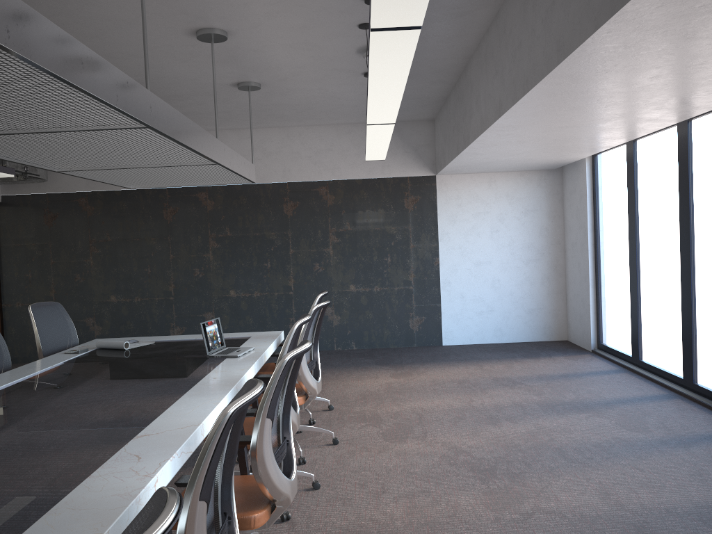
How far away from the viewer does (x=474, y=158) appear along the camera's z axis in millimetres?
7336

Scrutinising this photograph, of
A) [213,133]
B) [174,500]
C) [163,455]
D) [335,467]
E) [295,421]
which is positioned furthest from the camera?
[213,133]

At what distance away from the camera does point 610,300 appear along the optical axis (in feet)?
25.5

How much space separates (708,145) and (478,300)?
4276 millimetres

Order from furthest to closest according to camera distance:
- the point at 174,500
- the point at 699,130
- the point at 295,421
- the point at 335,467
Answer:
the point at 699,130 → the point at 335,467 → the point at 295,421 → the point at 174,500

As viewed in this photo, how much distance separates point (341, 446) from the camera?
4.89m

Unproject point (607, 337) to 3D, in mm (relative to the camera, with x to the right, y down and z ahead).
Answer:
(3229, 907, 7921)

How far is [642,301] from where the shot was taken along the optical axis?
6880 mm

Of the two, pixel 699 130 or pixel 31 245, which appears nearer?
pixel 699 130

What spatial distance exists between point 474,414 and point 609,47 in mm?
3470

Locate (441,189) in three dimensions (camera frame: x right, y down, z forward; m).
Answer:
(1.26, -1.15, 9.14)

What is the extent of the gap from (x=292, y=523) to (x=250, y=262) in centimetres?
599

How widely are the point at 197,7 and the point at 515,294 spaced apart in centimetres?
634

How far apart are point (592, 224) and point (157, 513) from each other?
7.97 m

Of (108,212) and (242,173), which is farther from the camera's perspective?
(108,212)

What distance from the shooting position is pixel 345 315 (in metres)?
9.24

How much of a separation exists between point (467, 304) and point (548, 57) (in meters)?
5.91

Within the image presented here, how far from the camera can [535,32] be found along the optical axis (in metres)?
3.83

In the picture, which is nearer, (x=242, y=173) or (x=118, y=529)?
(x=118, y=529)

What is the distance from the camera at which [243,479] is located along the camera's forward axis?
10.00 feet

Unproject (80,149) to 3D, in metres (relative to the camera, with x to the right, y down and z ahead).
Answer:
(-1.85, -0.79, 4.13)

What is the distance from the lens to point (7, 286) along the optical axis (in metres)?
9.27

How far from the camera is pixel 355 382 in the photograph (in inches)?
279
